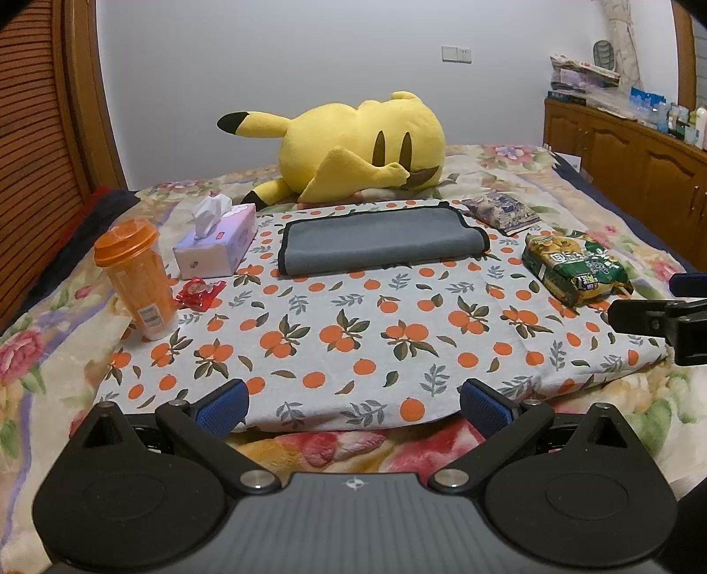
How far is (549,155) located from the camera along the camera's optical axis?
93.1 centimetres

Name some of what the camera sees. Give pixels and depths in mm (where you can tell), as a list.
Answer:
- orange-print cloth (353, 326): 354 mm
- purple snack bag (501, 212): 525 mm
- green noodle pack (574, 267): 355 mm
- tissue box (216, 243): 425 mm
- red wrapper (199, 293): 402 mm
- wooden cabinet (627, 163)

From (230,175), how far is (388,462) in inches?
39.53

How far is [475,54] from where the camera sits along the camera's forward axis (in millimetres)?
1328

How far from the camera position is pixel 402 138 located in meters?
0.648

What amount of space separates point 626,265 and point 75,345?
91.1 centimetres

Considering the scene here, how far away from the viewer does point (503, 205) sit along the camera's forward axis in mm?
538

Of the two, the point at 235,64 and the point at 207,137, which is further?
the point at 207,137

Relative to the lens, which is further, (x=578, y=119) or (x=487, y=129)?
(x=487, y=129)

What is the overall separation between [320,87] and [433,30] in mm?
698

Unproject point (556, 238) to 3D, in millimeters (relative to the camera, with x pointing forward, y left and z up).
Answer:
(413, -293, 100)

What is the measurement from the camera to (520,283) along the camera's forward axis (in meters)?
0.399

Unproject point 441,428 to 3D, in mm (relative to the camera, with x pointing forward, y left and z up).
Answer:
(263, -73, -105)

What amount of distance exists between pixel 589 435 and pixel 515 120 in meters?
2.090

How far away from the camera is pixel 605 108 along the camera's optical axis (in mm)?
1031

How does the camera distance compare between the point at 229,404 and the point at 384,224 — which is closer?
the point at 229,404

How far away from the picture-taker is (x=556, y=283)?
1.204 ft

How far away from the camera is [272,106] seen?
4.778 ft
